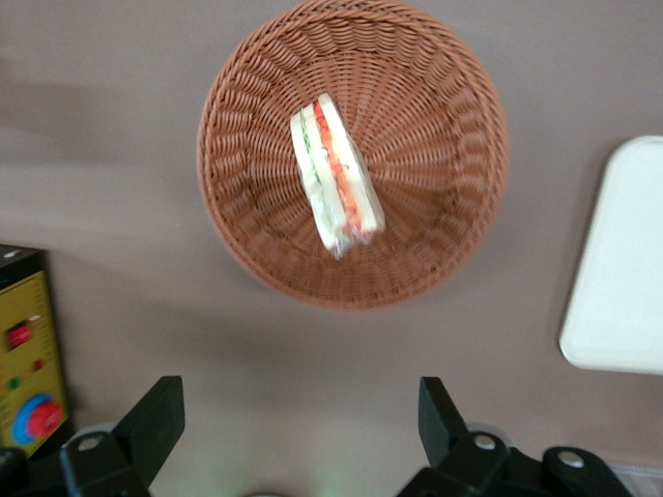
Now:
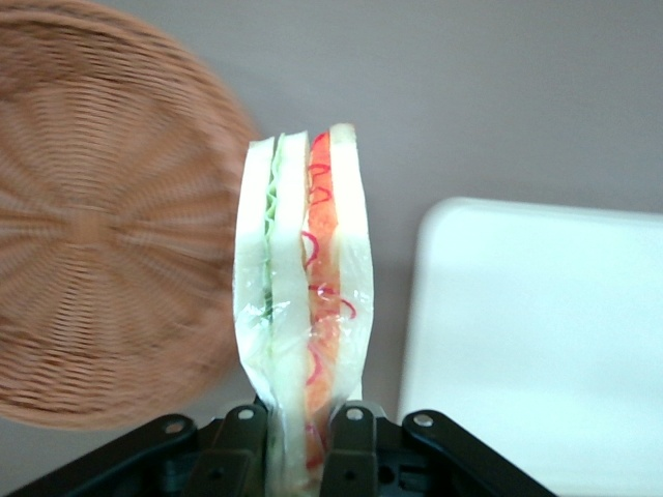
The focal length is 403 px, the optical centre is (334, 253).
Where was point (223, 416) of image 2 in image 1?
on the gripper
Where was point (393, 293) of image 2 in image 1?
[575, 214]
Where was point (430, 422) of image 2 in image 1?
on the gripper
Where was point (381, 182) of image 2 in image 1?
[577, 123]
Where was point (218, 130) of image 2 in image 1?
[464, 91]
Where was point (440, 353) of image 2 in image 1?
[610, 262]
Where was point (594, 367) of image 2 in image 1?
out of view
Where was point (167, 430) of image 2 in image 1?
on the gripper
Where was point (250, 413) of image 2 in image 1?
on the gripper
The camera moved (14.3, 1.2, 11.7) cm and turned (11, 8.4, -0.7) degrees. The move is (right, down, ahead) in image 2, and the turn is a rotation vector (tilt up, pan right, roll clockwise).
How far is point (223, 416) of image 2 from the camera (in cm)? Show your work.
In image 1: it moves with the camera, so can't triangulate
Estimated depth ≈ 11.7 cm
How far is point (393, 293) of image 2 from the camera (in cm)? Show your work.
In image 1: (575, 214)
Lens distortion: small
Corrected for the turn = (575, 214) rotated by (-11, -8.4, 0.7) degrees = (501, 294)
Disparity in x = 501 − 393 = 108 px
Pixels from centre = 501 − 334 = 167 px
Depth = (focal length × move right − pixels from centre × move ahead) ÷ disparity = (403 × 14.3 − 167 × 11.7) ÷ 108 = (5762.9 − 1953.9) ÷ 108 = 3809 ÷ 108 = 35.3 cm
